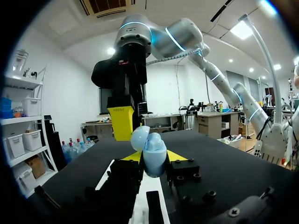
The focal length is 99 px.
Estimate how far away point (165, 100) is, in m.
2.964
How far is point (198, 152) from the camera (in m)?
0.336
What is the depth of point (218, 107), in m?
2.137
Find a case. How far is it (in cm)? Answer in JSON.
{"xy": [153, 153], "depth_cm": 9.0}
